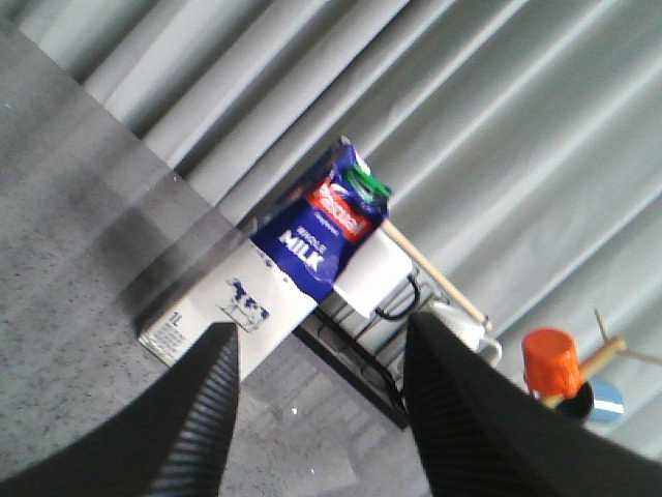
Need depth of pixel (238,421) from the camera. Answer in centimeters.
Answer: 37.0 centimeters
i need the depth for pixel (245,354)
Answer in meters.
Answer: 0.355 meters
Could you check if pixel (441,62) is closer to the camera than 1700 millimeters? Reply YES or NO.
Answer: YES
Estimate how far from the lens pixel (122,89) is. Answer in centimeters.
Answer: 71.2 centimeters
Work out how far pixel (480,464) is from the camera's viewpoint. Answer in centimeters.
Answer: 7.5 centimeters
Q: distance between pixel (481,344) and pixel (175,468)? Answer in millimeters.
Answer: 628 millimeters
